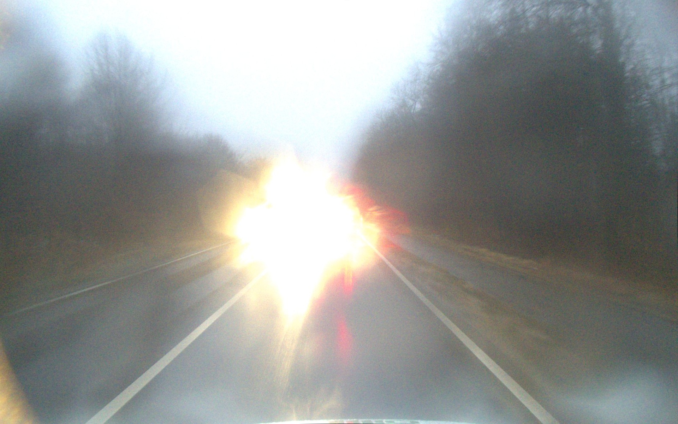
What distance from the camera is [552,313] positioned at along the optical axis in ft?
28.1

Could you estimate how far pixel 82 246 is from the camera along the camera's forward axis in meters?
24.8

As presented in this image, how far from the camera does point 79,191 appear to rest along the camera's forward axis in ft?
92.8

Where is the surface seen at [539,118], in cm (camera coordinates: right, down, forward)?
(1001, -442, 2925)

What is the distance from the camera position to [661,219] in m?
19.9

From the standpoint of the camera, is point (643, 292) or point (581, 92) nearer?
point (643, 292)

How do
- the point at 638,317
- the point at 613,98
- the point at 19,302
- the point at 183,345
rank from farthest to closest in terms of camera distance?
1. the point at 613,98
2. the point at 19,302
3. the point at 638,317
4. the point at 183,345

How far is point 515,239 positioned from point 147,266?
756 inches

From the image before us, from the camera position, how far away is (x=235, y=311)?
918 centimetres

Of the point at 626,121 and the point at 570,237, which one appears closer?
the point at 626,121

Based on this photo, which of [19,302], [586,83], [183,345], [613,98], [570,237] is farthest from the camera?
[570,237]

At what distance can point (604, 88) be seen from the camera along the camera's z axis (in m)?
23.8

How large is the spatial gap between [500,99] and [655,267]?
47.0 ft

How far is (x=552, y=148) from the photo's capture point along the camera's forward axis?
28968 mm

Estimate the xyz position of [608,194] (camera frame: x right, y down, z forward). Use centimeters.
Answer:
(1104, -58, 2380)

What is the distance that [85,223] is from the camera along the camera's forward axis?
29149 millimetres

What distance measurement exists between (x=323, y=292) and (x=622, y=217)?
12868mm

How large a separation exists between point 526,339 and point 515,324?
74 centimetres

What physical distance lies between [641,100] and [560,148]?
878cm

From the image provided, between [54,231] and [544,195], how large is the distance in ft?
75.8

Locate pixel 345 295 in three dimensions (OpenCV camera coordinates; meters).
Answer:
(0.02, 3.08, 21.30)

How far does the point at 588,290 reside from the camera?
11669mm

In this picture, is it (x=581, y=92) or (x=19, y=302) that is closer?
(x=19, y=302)
